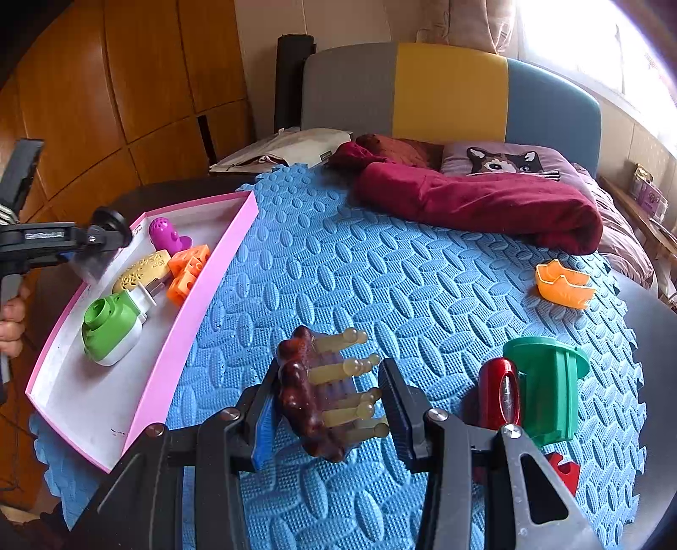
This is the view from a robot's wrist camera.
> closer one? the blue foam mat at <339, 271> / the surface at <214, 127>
blue foam mat at <339, 271>
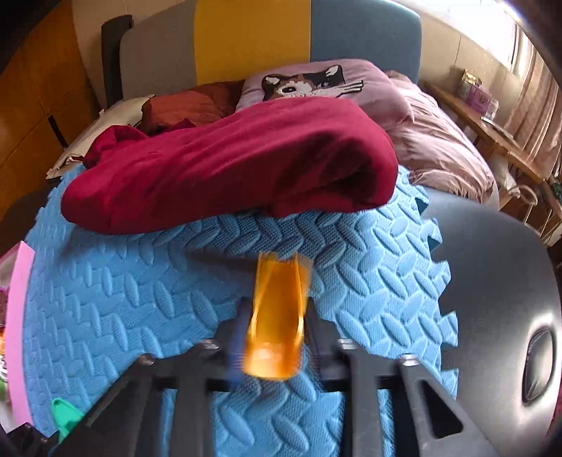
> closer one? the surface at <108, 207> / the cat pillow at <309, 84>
surface at <108, 207>
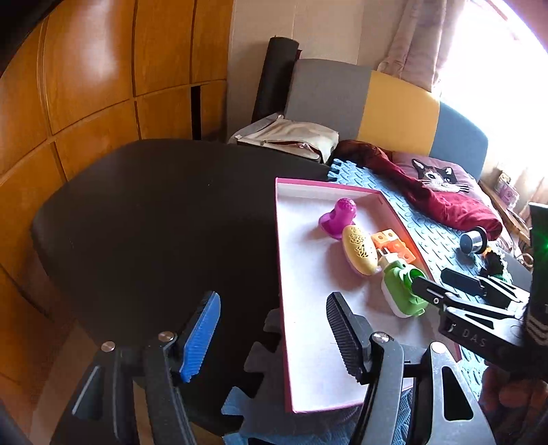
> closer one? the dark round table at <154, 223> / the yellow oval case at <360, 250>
yellow oval case
